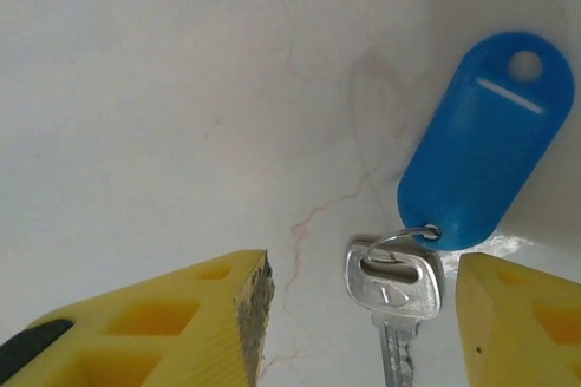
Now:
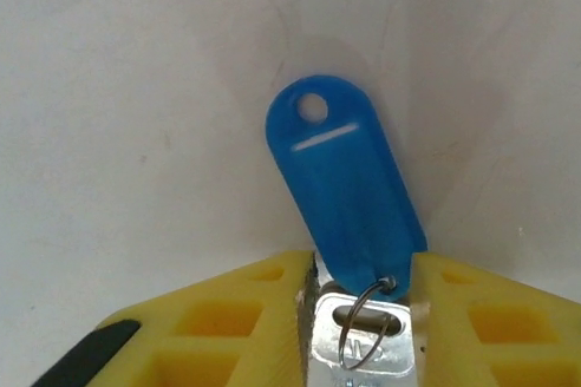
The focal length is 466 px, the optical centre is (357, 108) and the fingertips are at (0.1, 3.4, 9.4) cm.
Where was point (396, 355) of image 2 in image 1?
[422, 303]
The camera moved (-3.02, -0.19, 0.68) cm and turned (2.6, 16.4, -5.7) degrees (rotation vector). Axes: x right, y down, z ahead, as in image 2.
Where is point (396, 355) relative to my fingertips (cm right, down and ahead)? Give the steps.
Same point in image 1: (422, 303)
Lens distortion: small
Without the rotation = (422, 303) rotated by (-2.6, -16.4, 5.7) degrees = (266, 329)
Disparity in x = 266 - 396 = -130 px
Pixels from centre = 266 - 357 = -91 px
Depth = (focal length × move right - pixels from centre × move ahead) / disparity = (466 × (-3.02) - (-91) × 0.68) / (-130) = (-1407.32 - (-61.88)) / (-130) = -1345.44 / (-130) = 10.3 cm
Right of the camera = (x - centre x) × depth / focal length = (396 - 357) × 10.3 / 466 = 0.9 cm
Down from the camera = (y - centre y) × depth / focal length = (355 - 108) × 10.3 / 466 = 5.5 cm
Offset = (right, down, depth) - fingertips = (0.9, 5.5, 10.3) - (0.1, 3.4, 9.4) = (0.8, 2.1, 0.9) cm
Would the fingertips close on that exact spot? no
